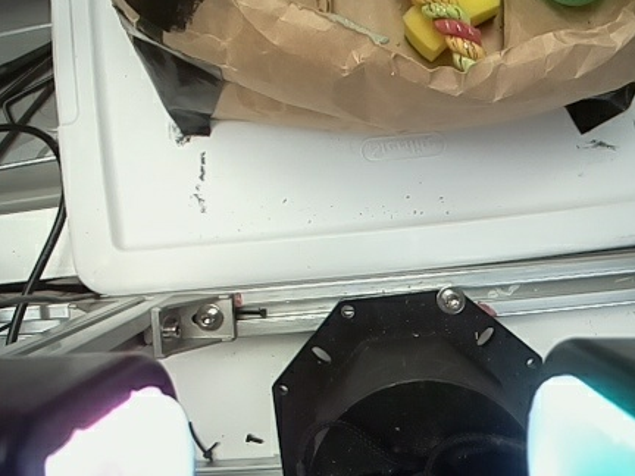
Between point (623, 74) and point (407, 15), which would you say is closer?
point (623, 74)

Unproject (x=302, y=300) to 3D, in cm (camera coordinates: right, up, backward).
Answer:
(-1.0, -3.9, -30.4)

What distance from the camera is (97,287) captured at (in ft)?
1.04

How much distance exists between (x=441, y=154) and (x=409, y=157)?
1.9 cm

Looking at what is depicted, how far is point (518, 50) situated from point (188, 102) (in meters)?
0.17

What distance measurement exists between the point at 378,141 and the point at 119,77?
17.2cm

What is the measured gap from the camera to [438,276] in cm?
29.1

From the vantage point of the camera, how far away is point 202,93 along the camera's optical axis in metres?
0.25

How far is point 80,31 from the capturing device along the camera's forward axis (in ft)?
1.03

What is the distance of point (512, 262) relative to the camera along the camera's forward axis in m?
0.29

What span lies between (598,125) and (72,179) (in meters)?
0.33

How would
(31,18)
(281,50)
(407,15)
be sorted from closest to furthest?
(281,50) → (407,15) → (31,18)

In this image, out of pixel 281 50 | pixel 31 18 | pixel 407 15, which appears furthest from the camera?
pixel 31 18

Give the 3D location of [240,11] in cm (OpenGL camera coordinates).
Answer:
(-2.6, 7.6, -15.8)

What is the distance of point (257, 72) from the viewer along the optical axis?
17.8cm

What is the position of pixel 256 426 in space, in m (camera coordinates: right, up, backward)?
(-0.041, -0.125, -0.325)

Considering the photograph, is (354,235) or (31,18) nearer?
(354,235)

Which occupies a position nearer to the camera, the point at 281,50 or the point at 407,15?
the point at 281,50

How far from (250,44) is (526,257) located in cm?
20.5

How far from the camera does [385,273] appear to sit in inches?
11.62

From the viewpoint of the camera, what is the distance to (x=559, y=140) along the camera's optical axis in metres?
0.28

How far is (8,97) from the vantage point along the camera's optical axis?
432mm

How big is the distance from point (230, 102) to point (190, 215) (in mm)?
87
